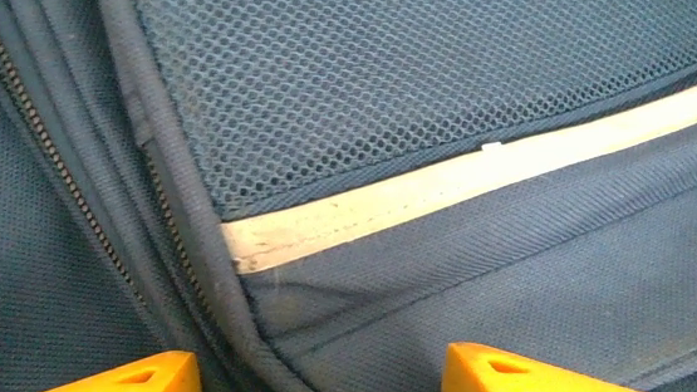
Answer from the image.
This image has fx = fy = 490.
(1) End effector frame, image vertical: up or down toward the bag at <308, 141>?
Solution: Up
(2) find the forward offset of the bag at <308, 141> from the fingertips along the approach axis
Answer in centimeters.
Solution: 0.8 cm
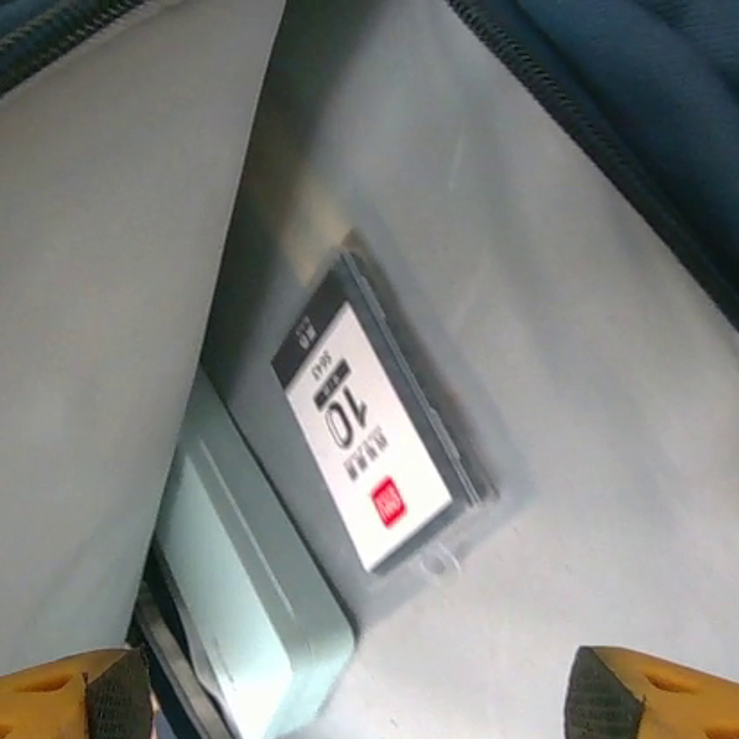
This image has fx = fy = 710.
(3) End effector frame, image vertical: up or down toward the zip at <565, 108>?
Solution: Up
(4) find the forward offset of the zip at <565, 108> from the fingertips along the approach axis
Answer in centimeters.
Solution: 8.4 cm
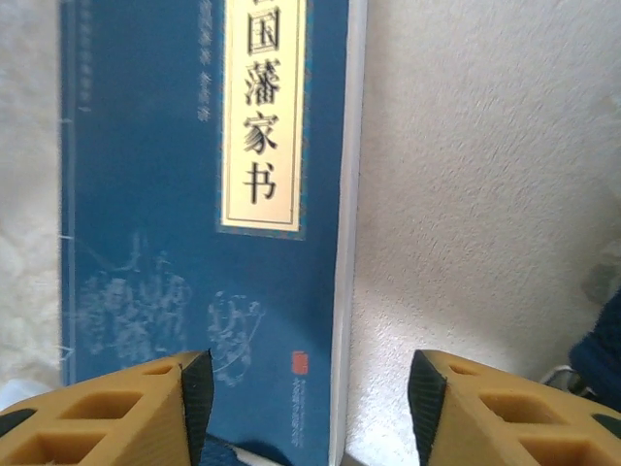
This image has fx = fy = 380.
(5) End effector frame, image vertical: up or down toward the book at <210, 118>?
Solution: Up
(6) find the forward offset of the book at <210, 118> from the fingertips along the approach axis
Answer in centimeters.
Solution: 6.4 cm
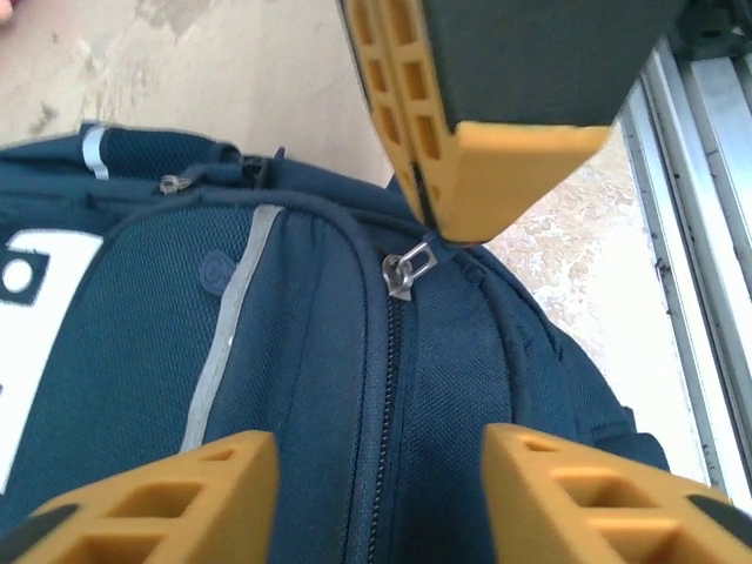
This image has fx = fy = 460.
(7) End effector frame, image vertical: up or down toward the grey strip at <264, 214>?
Solution: Up
(8) find the forward offset of the bag at <230, 308> from the fingertips along the approach axis
Answer in centimeters.
Solution: 5.2 cm
